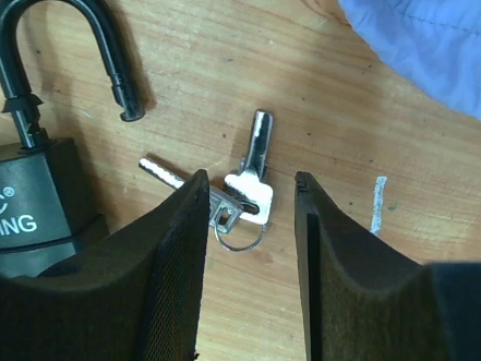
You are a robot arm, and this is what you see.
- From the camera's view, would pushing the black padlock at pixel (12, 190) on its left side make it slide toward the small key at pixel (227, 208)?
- yes
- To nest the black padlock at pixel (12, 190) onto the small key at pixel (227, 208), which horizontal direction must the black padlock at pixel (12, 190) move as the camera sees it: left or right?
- right
